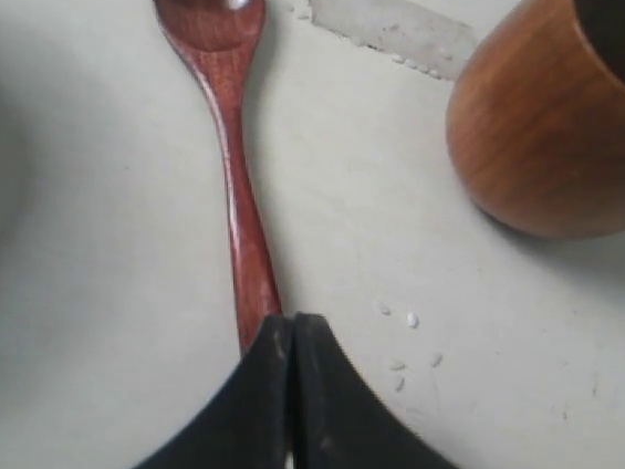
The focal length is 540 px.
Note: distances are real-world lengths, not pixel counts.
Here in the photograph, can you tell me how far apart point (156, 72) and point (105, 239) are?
63 mm

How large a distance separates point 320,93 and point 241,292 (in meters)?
0.082

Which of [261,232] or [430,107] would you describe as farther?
[430,107]

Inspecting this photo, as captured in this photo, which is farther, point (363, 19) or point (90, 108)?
point (363, 19)

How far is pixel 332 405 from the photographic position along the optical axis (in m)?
0.082

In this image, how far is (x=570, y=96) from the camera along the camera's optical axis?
0.131 metres

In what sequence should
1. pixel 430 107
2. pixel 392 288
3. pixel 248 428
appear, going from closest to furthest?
pixel 248 428
pixel 392 288
pixel 430 107

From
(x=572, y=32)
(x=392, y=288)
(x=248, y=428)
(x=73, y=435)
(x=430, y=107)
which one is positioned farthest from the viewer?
(x=430, y=107)

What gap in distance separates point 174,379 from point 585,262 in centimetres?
14.4

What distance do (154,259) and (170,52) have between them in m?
0.077

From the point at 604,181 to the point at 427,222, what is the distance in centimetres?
5.9

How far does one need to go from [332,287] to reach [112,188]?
0.076 metres

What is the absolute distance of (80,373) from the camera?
15.3 cm

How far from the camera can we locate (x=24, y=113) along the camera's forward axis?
0.571ft

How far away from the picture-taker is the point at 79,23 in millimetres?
188

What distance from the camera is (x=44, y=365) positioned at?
15.2 centimetres

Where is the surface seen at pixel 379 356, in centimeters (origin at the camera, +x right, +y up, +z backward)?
(2.1, -3.7, -17.0)

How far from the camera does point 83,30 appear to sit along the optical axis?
7.40 inches

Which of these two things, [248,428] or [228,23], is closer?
[248,428]

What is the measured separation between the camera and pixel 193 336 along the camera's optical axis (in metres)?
0.161

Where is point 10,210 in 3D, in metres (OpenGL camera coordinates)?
(-0.091, 0.007, -0.163)

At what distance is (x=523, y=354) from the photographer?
179 millimetres

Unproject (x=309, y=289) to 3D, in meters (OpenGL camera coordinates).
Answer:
(-0.001, -0.017, -0.173)
